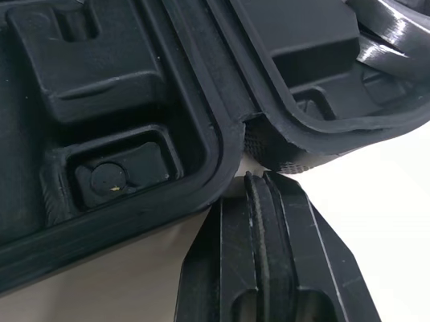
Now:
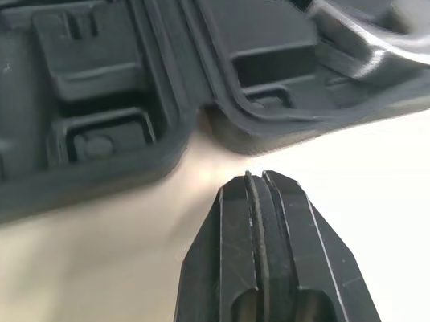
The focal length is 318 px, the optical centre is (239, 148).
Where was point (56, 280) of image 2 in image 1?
out of view
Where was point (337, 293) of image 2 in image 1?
on the gripper
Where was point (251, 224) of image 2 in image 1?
on the gripper
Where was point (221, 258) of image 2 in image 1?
on the gripper
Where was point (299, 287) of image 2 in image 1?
on the gripper
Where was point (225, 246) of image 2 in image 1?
on the gripper
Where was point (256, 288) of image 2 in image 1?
on the gripper
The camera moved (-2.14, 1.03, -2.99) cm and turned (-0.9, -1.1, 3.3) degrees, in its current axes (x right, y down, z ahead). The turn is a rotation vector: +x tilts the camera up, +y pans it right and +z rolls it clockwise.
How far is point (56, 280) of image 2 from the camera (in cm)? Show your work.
Match in image 1: out of view, so can't triangulate
Depth ≈ 9.5 cm
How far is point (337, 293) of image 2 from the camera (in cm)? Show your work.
Match in image 1: it moves with the camera, so can't triangulate
Depth ≈ 5.6 cm
